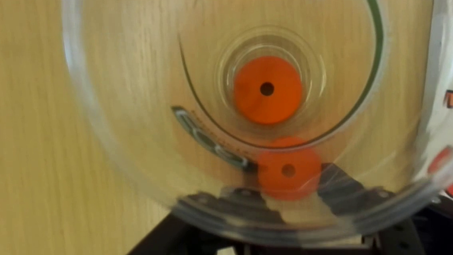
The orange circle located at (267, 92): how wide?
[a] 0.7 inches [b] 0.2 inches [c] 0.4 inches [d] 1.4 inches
d

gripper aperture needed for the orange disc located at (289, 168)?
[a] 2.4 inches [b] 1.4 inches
b

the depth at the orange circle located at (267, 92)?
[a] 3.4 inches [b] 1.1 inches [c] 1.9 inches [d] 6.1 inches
d

